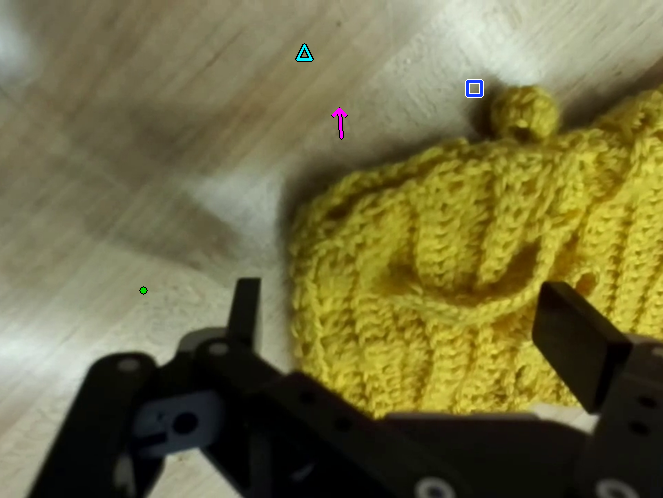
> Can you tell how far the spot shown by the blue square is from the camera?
17.1 cm from the camera.
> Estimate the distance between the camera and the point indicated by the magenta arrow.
15.6 cm, roughly.
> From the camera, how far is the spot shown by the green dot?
Maybe 15.9 cm.
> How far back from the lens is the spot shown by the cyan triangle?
That's 14.4 cm.
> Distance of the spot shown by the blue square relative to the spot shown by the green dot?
They're about 12.7 cm apart.
